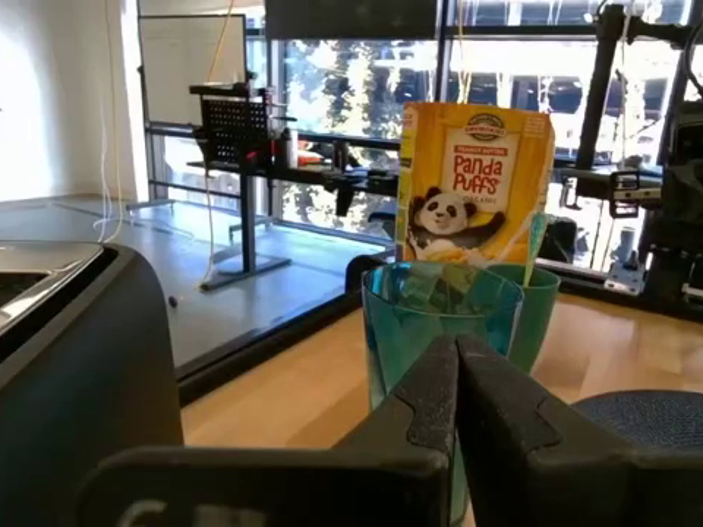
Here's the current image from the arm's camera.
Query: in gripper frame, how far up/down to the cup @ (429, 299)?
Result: Down: 2.0in
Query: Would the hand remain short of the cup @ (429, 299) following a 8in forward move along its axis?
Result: No
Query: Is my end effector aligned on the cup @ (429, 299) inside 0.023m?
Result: No
